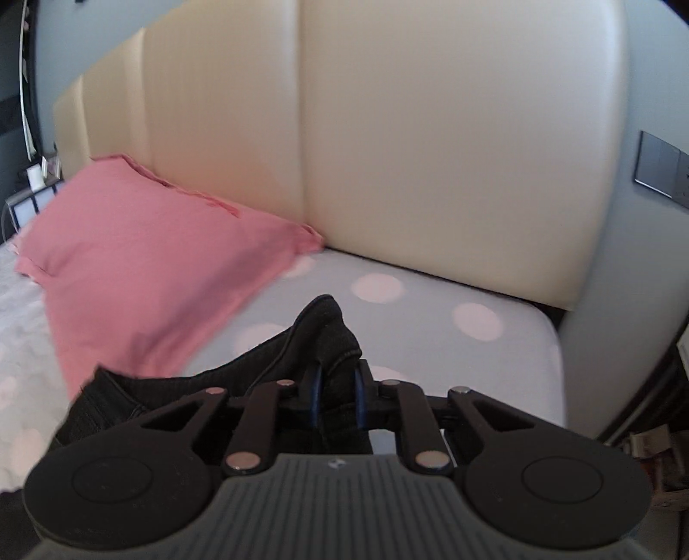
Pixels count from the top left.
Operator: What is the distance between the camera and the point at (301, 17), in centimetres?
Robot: About 34.7 cm
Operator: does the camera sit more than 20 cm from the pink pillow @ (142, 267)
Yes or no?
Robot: Yes
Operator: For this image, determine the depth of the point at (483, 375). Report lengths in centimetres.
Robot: About 33.4 cm
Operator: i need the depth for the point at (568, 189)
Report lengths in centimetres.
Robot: About 32.8 cm
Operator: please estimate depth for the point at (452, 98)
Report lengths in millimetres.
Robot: About 339 mm
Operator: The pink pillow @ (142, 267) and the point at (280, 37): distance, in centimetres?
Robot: About 39.9 cm
